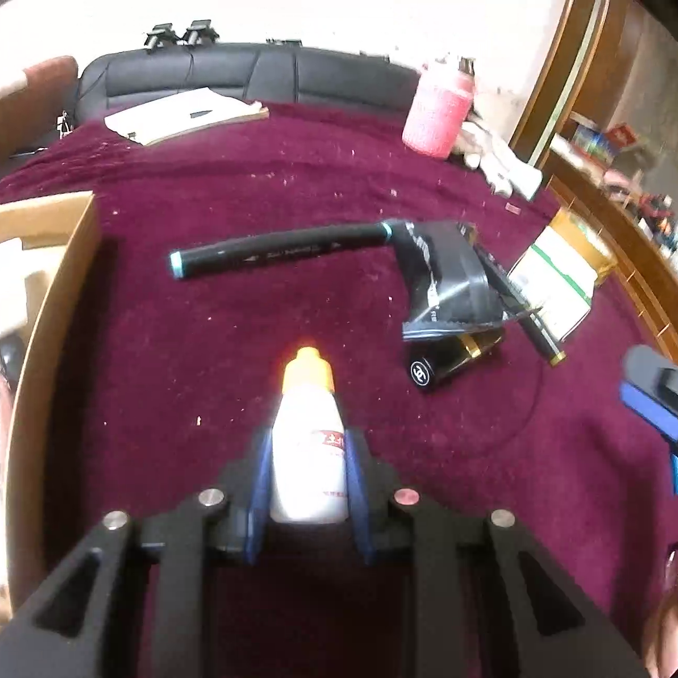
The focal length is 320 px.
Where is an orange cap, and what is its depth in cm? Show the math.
Location: (308, 375)
Edges: (285, 369), (331, 369)
Span in pixels = 331 - 285 = 46 px
True span ~ 1.8 cm
Depth = focal length * true span / span in pixels = 320 * 1.8 / 46 = 12.5 cm
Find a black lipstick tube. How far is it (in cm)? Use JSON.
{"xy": [430, 371], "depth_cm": 14.9}
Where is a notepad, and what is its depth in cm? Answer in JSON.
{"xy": [184, 112], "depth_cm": 32.7}
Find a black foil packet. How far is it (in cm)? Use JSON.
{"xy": [450, 282], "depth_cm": 13.7}
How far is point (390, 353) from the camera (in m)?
0.17
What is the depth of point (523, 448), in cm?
14.7
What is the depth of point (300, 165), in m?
0.28
